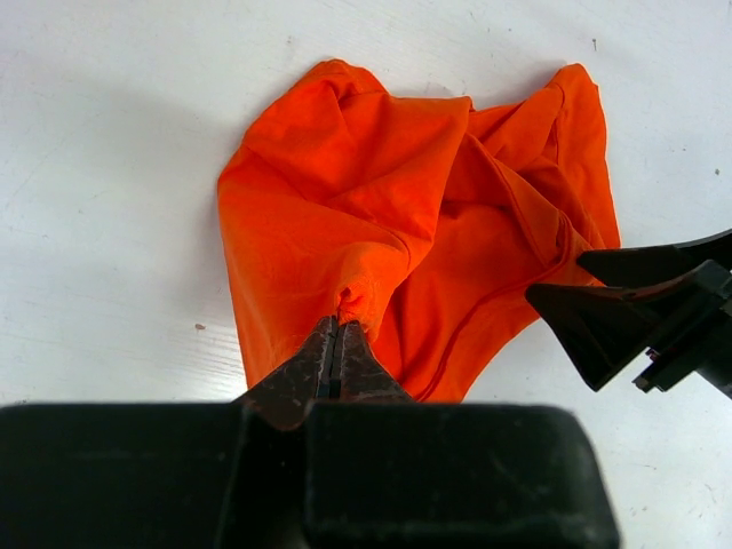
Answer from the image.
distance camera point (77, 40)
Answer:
27.1 centimetres
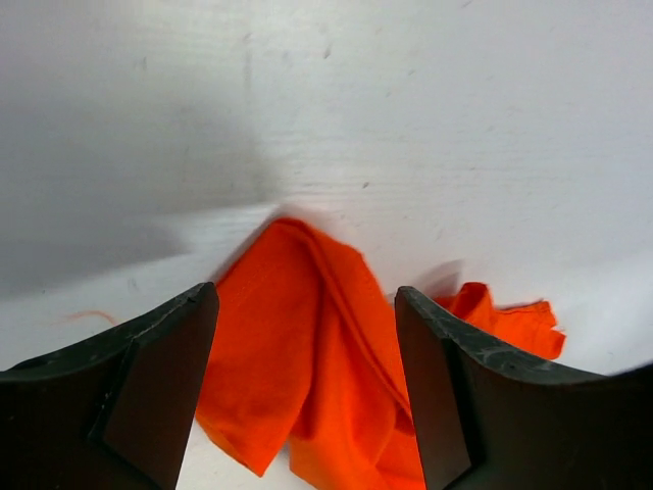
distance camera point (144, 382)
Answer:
9.1 centimetres
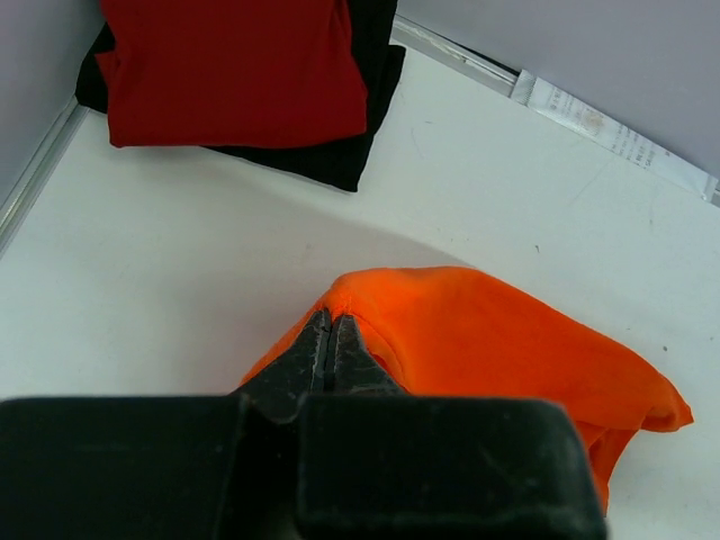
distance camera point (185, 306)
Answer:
43.1 centimetres
